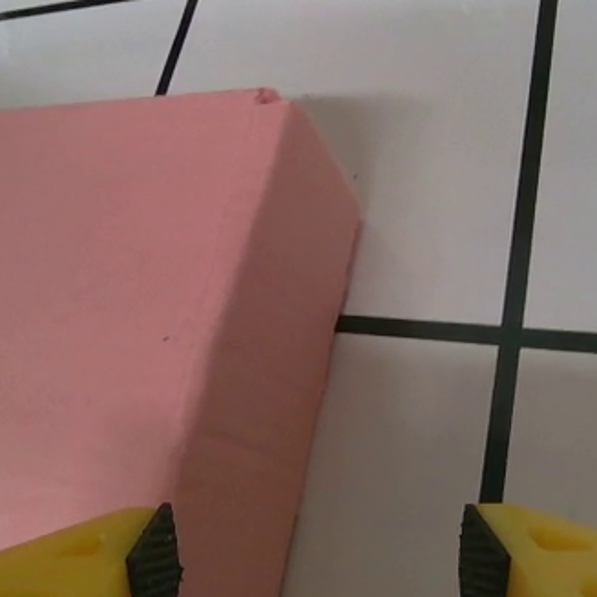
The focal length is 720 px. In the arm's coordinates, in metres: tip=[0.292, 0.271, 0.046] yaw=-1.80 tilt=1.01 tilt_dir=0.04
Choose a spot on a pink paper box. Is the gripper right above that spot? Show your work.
Pink paper box: at (59, 316)
Spot straight below the gripper: (400, 573)
Gap right in the picture ≈ -0.045 m
Gap up in the picture ≈ 0.040 m
Picture right, in the arm's axes = (cos(yaw), sin(yaw)) = (cos(-1.80), sin(-1.80)) = (-0.227, -0.974)
Picture up, in the arm's axes = (-sin(yaw), cos(yaw)) = (0.974, -0.227)
Move = gap right × picture right + gap up × picture up = -0.045 × (-0.227, -0.974) + 0.040 × (0.974, -0.227) = (0.049, 0.035) m
Goal = tip + move = (0.292, 0.271) + (0.049, 0.035) = (0.341, 0.306) m
Distance to move = √(0.049² + 0.035²) = 0.060 m
Lined up (within 0.02 m)? 0.060 ≥ 0.02, so no
